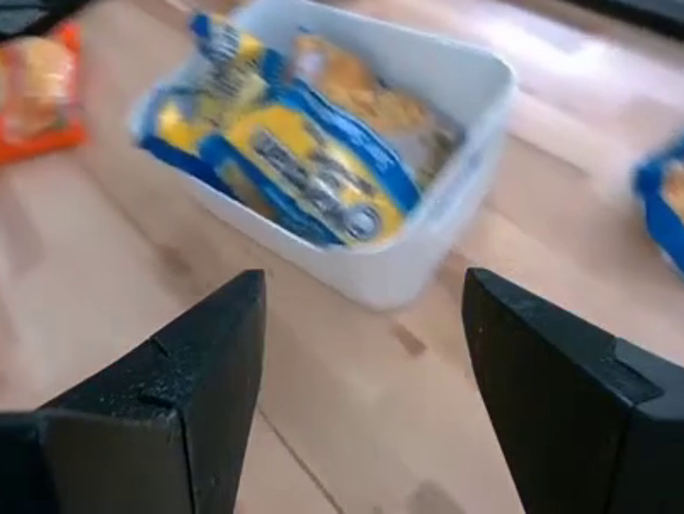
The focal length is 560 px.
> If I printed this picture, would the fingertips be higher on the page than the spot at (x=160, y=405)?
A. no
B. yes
B
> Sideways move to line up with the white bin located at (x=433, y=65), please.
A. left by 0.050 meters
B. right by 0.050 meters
B
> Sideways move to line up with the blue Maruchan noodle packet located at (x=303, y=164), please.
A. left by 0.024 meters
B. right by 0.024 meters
A
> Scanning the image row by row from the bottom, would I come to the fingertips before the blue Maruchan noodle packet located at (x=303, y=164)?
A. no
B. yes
B
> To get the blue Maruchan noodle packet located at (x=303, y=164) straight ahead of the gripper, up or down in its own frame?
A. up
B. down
B
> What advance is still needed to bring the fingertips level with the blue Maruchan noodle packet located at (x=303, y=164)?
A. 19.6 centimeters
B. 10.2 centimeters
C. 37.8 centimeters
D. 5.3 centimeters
A
